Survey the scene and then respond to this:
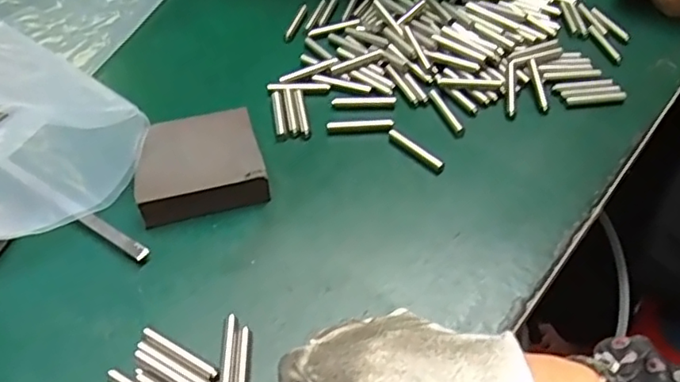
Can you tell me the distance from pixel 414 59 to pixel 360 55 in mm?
46

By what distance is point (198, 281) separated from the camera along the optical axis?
0.348m

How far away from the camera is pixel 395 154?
426mm

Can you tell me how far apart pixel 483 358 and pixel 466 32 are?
31.7cm

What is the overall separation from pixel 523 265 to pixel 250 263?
0.544ft

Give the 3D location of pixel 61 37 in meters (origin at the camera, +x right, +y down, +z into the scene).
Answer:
(-0.239, -0.132, 0.508)

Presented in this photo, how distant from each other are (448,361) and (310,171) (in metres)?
0.194

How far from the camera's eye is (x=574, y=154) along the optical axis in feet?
1.410

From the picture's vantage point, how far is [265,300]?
1.120 feet

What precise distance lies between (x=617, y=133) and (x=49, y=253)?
15.86 inches

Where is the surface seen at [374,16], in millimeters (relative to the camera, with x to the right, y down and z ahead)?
(30, -153, 519)

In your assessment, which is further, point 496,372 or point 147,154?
point 147,154

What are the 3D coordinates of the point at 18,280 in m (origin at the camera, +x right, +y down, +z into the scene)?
(-0.191, 0.053, 0.352)

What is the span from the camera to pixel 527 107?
1.491 feet

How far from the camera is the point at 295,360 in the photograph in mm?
271

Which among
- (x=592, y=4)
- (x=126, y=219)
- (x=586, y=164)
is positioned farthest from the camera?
(x=592, y=4)

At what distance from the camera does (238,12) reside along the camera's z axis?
0.545m

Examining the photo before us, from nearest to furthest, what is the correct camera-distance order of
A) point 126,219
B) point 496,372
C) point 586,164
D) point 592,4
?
1. point 496,372
2. point 126,219
3. point 586,164
4. point 592,4

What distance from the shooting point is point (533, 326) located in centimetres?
86.4

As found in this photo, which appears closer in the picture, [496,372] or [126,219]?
[496,372]

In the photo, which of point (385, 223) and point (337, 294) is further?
point (385, 223)

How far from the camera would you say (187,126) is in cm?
40.2

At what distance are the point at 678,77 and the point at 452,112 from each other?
19.6 centimetres
